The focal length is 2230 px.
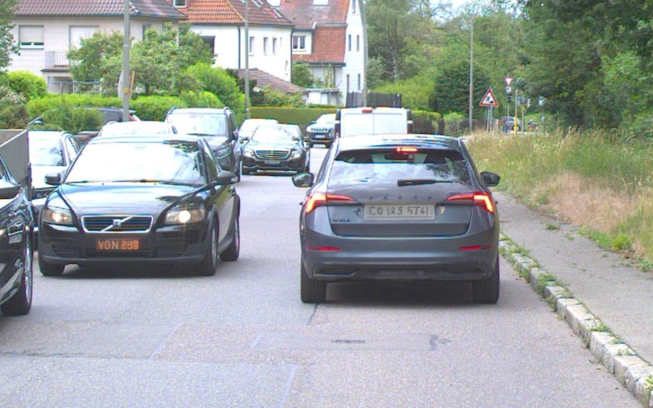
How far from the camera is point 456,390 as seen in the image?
43.1 feet

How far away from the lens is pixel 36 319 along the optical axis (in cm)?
1758

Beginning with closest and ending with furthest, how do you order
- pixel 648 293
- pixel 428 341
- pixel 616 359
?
pixel 616 359 → pixel 428 341 → pixel 648 293

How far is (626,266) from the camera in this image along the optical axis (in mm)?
23339

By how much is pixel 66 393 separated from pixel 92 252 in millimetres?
9332

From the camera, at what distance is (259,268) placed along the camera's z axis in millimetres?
24540

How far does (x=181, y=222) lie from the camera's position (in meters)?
21.9

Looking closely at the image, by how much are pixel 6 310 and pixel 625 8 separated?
2247 cm

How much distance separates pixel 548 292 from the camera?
21.2 m

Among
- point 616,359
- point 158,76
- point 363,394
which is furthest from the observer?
point 158,76

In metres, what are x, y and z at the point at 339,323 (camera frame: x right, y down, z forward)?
(0.11, 0.94, 17.68)

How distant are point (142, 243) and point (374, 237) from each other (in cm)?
427

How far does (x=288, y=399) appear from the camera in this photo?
497 inches

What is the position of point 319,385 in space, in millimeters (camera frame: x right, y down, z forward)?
(-40, 1083, 13414)

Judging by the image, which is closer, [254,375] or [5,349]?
[254,375]

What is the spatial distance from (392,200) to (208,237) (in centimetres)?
426

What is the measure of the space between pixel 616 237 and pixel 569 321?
10061 mm

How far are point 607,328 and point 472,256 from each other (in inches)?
88.8

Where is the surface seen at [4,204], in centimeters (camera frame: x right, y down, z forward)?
(-222, 0, 1551)

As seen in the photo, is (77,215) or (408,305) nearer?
(408,305)

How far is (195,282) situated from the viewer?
22026 mm

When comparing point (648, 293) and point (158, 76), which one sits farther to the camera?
point (158, 76)

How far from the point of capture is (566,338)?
16.7 m
